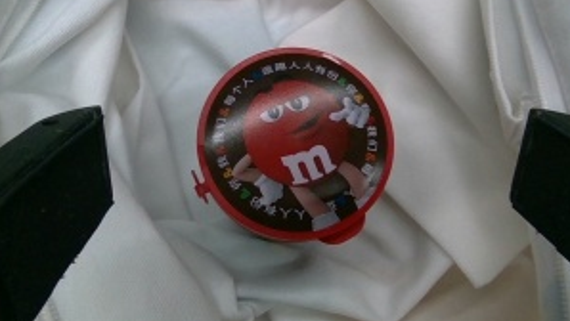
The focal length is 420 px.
- Can you estimate how wide the round red-rimmed candy tin near <297, 134> actually is? Give it in cm. Leave out the unit.
= 6.4
- Camera distance of the round red-rimmed candy tin near <297, 134>? Give it in cm. Leave out the unit.
= 13.3
